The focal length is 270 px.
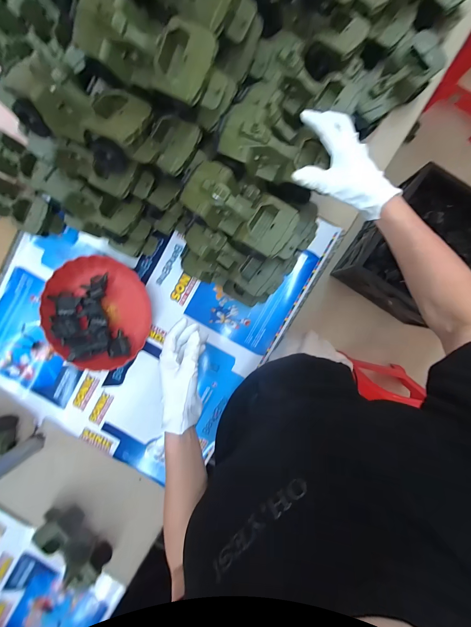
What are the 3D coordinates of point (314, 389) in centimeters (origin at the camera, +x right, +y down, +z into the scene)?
(12.2, 11.8, 41.5)

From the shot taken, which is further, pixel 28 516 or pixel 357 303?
pixel 357 303

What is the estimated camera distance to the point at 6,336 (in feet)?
2.092

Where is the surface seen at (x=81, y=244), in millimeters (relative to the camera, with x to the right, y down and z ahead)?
(-359, -161, 629)

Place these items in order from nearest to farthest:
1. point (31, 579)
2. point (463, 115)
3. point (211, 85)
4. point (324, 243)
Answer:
point (211, 85) < point (324, 243) < point (31, 579) < point (463, 115)

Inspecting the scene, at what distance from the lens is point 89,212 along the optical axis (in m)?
0.503

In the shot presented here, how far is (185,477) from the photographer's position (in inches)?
14.37

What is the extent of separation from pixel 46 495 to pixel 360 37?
3.903 feet

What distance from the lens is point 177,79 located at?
12.94 inches

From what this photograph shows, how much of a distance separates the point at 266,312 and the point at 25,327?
569 millimetres

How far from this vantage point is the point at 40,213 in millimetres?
555

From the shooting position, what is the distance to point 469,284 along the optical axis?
32.5cm

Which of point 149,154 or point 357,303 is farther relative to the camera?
point 357,303

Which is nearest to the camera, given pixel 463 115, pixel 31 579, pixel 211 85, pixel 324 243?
pixel 211 85

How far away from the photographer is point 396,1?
0.471m

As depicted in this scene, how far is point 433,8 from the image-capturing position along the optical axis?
0.497 metres

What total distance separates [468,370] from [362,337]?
1158 mm

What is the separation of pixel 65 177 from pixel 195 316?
1.143ft

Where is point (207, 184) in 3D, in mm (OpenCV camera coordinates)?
(-40, -182, 380)

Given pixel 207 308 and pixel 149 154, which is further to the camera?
pixel 207 308

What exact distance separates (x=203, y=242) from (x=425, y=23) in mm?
609

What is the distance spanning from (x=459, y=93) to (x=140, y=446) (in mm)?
1616

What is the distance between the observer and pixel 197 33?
31.3cm
